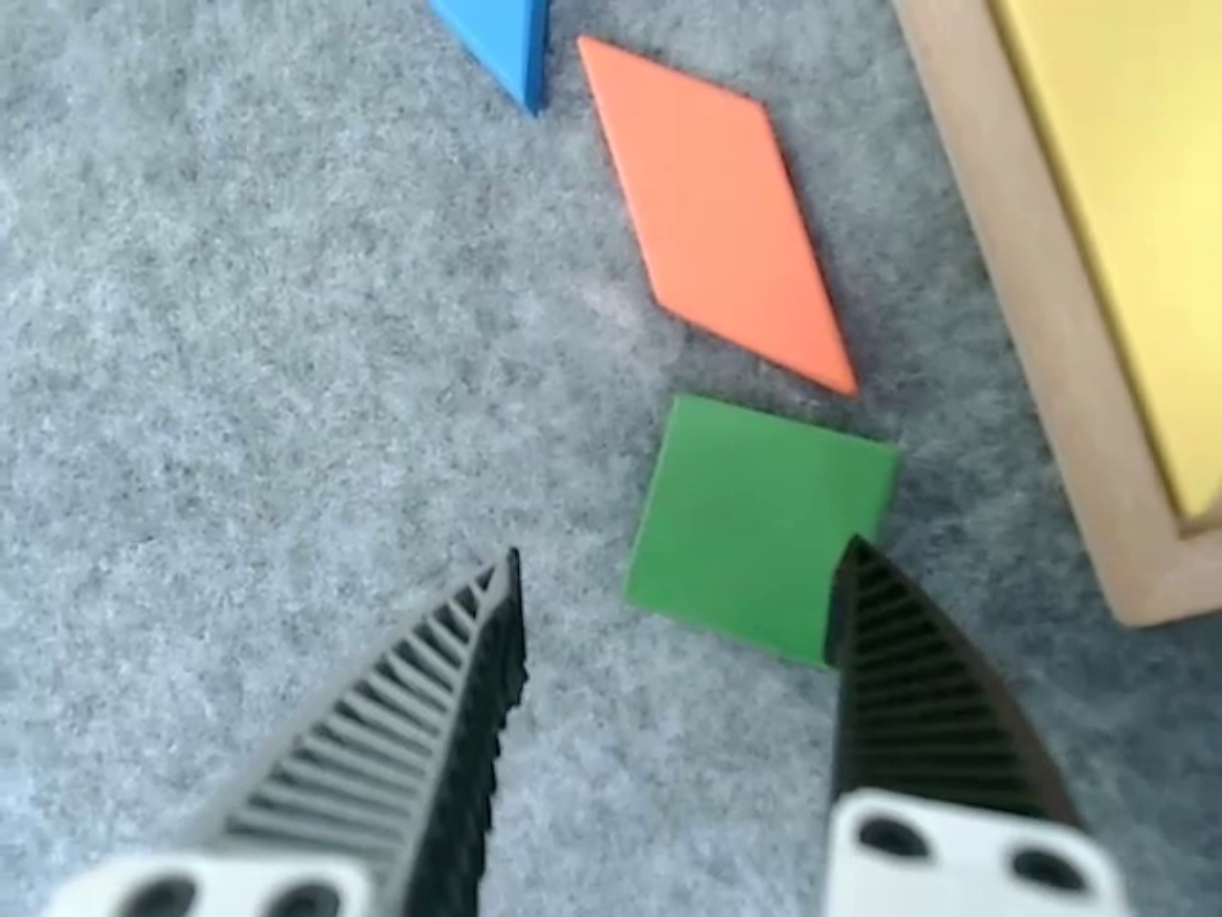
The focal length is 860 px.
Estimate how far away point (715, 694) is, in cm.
14.5
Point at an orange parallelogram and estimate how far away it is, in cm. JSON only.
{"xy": [716, 213], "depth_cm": 13.7}
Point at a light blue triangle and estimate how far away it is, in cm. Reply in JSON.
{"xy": [499, 39], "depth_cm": 14.9}
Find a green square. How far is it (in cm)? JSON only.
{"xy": [762, 522], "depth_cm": 13.4}
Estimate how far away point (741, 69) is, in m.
0.146
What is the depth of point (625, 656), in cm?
14.9
